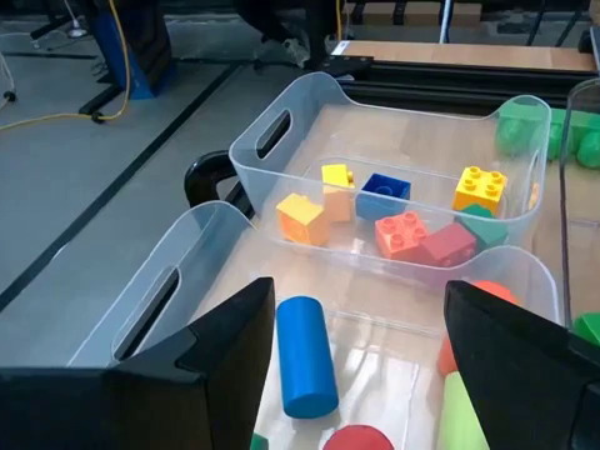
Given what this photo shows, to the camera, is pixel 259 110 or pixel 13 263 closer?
pixel 13 263

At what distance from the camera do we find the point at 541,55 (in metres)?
0.488

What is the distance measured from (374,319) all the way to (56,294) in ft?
4.871

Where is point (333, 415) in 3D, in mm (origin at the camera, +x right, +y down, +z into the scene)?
(19, 108, 226)

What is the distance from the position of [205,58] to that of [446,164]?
2.756 metres

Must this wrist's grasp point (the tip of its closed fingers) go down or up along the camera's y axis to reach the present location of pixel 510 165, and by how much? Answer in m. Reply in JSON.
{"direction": "up", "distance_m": 0.073}

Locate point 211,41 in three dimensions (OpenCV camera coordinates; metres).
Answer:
(-0.640, -1.335, 2.977)

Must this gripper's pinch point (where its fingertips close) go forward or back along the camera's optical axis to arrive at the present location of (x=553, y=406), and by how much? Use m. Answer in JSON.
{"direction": "back", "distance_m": 0.047}

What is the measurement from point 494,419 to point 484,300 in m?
0.024

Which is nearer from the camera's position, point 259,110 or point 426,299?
point 426,299

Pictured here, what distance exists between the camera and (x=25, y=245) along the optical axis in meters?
1.643

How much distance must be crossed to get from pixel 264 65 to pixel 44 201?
1.491m

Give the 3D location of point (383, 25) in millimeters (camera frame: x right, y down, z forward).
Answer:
(611, -1459, 2943)

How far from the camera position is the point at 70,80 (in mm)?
2801

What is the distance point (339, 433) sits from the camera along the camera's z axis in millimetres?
165

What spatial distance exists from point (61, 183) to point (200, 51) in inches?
56.97

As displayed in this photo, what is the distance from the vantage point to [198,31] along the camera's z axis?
3.159 m

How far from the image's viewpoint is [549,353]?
6.4 cm

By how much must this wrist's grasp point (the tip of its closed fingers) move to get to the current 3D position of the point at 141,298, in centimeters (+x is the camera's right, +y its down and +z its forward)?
(-9.4, 1.7, 9.9)

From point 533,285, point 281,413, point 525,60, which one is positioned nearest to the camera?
point 533,285

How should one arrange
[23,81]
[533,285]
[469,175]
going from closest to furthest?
[533,285] < [469,175] < [23,81]

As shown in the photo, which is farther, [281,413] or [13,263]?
[13,263]

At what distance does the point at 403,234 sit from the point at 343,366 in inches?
3.63

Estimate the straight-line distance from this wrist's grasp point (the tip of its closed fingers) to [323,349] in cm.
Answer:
12.7

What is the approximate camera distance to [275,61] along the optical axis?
8.497 feet

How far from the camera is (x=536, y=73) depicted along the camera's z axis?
1.402ft

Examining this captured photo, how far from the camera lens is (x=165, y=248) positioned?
8.78 inches
